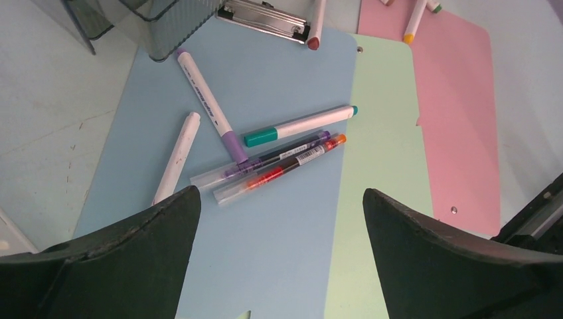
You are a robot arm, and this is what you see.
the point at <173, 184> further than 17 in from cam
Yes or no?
no

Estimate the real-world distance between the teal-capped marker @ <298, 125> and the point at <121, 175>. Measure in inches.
6.4

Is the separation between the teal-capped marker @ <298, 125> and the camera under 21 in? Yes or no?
yes

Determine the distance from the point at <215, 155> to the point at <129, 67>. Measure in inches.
4.5

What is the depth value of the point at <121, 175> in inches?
9.4

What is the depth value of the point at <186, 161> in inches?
10.0

